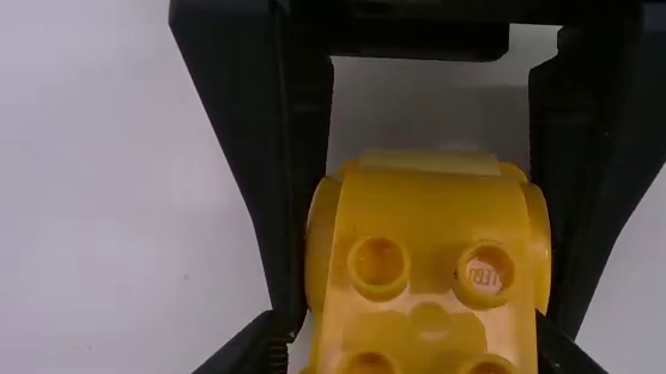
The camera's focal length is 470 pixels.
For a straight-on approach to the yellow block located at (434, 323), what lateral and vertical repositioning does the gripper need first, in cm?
0.6 centimeters to the right, 2.0 centimeters up
